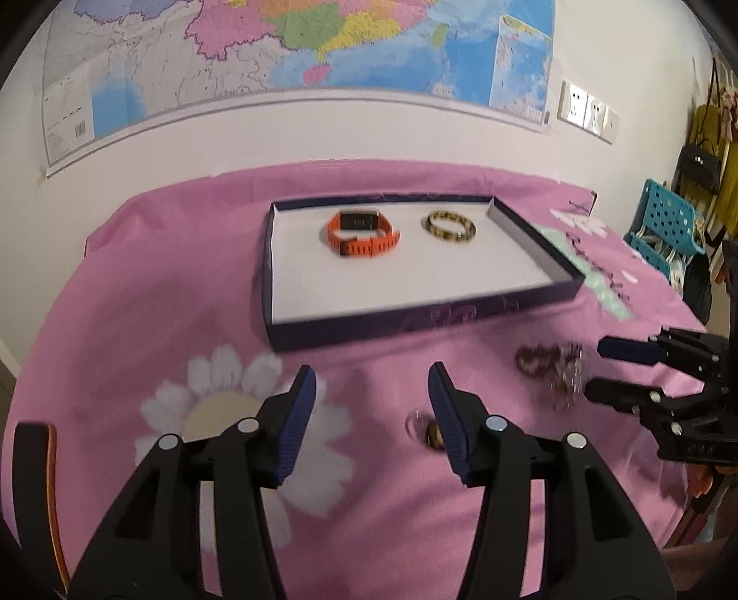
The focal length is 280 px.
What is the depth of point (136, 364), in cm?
15.6
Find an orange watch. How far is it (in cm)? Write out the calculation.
Pixel: (352, 219)
Edge pixels: (326, 234), (399, 232)
Apparent span = sqrt((399 - 326)**2 + (234 - 232)**2) = 73 px
Physical span ~ 7.1 cm
Distance from the camera = focal length * physical span / apparent span = 280 * 7.1 / 73 = 27.2 cm
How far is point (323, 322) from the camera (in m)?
0.17
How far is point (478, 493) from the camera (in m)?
0.12
